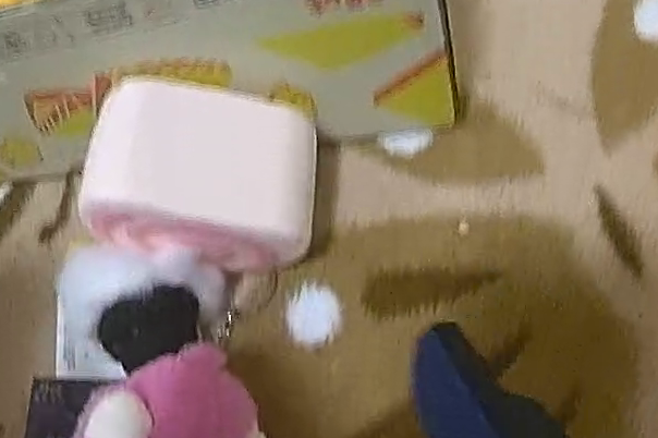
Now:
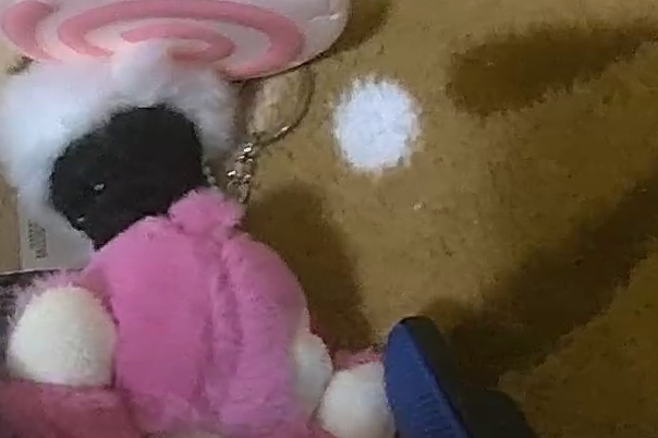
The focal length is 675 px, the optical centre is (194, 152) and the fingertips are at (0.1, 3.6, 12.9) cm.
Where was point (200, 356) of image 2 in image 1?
out of view
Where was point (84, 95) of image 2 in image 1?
[135, 270]
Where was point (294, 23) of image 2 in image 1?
[275, 248]
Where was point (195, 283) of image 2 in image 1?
[199, 396]
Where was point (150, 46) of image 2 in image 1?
[185, 249]
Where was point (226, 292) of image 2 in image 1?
[216, 402]
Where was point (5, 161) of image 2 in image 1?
[66, 301]
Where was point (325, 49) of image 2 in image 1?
[288, 263]
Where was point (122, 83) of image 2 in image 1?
[162, 268]
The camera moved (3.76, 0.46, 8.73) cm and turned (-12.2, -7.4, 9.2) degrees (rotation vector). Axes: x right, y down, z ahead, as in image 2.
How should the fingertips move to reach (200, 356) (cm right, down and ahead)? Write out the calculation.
In image 1: out of view, so can't triangulate
Depth by eye ≈ 11.0 cm
Right of the camera ≈ 0.1 cm
Down from the camera ≈ 3.5 cm
From the fingertips = (right, down, depth) − fingertips = (0.1, 3.5, 11.0) − (0.1, 3.6, 12.9) = (0.0, -0.1, -1.9) cm
Between the fingers? yes
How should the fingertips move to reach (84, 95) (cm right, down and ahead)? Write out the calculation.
In image 1: (135, 270)
Lens distortion: small
Corrected for the turn = (135, 270) rotated by (12.2, 7.4, -9.2) degrees = (230, 126)
Shift in x = 230 − 84 = 146 px
Pixels from centre = 230 − 194 = 36 px
Depth = (focal length × move right − pixels from centre × move ahead) / shift = (675 × 3.76 − 36 × 8.73) / 146 = (2538 − 314.28) / 146 = 2223.72 / 146 = 15.2 cm
Right of the camera = (x − centre x) × depth / focal length = (84 − 194) × 15.2 / 675 = -2.5 cm
Down from the camera = (y − centre y) × depth / focal length = (95 − 152) × 15.2 / 675 = -1.3 cm
From the fingertips = (right, down, depth) − fingertips = (-2.5, -1.3, 15.2) − (0.1, 3.6, 12.9) = (-2.6, -4.9, 2.3) cm
Between the fingers? no
